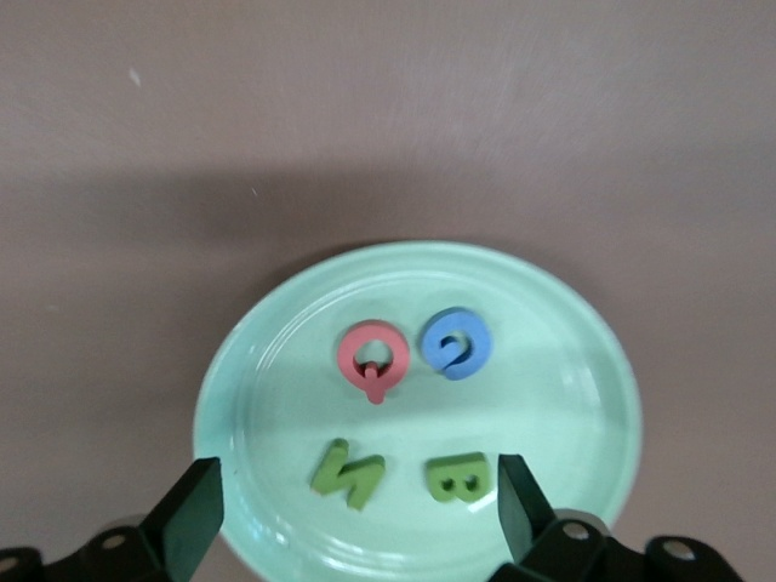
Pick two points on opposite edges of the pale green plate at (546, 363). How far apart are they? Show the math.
Actual span ≈ 19.2 cm
Opposite edges: (195, 412), (640, 412)
Apparent span = 640 - 195 = 445 px
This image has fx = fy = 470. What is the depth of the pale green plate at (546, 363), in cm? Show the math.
Distance from the camera = focal length · actual span / apparent span = 470 · 19.2 / 445 = 20.3 cm
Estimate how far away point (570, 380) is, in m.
0.22
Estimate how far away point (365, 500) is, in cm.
23.3
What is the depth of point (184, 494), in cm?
12.4
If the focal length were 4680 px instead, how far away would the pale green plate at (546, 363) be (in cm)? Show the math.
Distance from the camera = focal length · actual span / apparent span = 4680 · 19.2 / 445 = 201.9 cm
